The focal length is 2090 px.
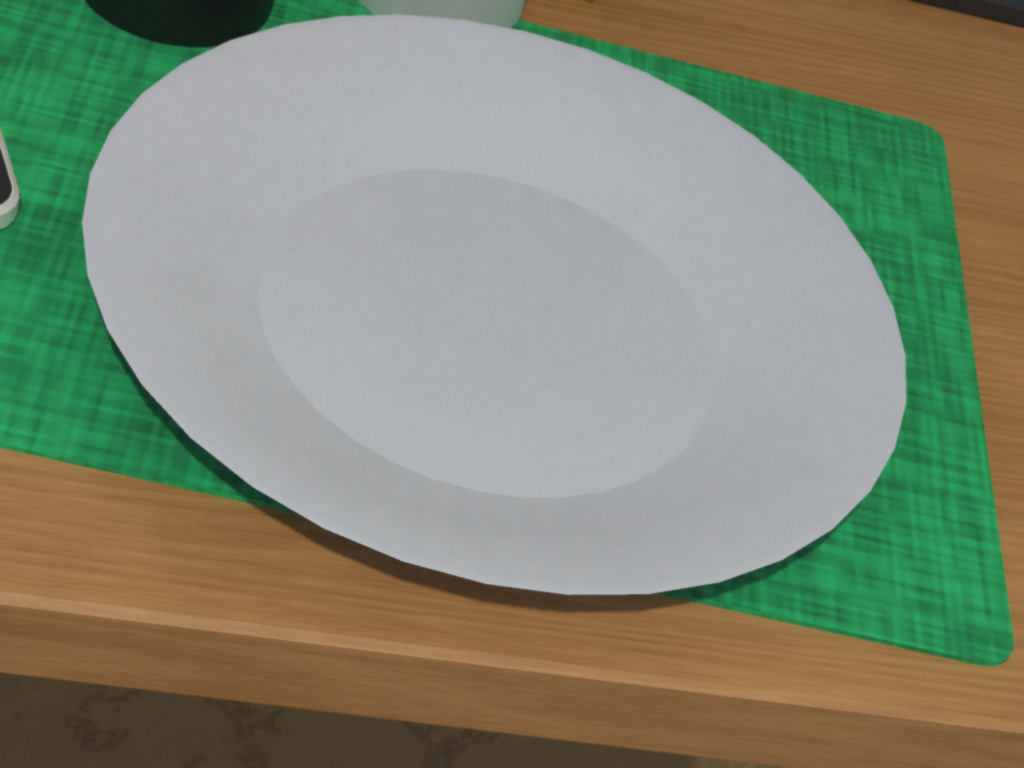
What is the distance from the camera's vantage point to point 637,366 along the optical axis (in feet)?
1.830

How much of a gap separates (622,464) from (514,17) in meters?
0.193

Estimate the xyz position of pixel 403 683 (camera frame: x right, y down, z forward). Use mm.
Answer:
(-25, 70, 486)

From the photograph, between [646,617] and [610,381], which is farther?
[610,381]

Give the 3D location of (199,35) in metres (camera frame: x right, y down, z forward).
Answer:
(-0.092, -0.103, 0.614)

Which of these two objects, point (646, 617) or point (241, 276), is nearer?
point (646, 617)

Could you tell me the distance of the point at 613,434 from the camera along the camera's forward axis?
537 mm

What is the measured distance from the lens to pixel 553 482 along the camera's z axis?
51.9 cm

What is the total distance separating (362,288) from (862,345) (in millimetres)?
135

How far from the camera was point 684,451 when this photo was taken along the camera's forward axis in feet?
1.767

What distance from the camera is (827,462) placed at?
0.527 meters

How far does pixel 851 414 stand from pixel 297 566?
15.3 cm

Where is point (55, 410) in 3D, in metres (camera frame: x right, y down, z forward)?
(-0.110, 0.006, 0.500)

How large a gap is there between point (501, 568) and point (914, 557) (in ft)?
0.414

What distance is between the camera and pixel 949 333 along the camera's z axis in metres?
0.609

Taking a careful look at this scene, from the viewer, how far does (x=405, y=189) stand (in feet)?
1.926

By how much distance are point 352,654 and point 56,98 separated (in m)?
0.199

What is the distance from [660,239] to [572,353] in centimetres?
5.9

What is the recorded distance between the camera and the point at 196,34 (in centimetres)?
61.3

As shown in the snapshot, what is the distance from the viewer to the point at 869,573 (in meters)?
0.530
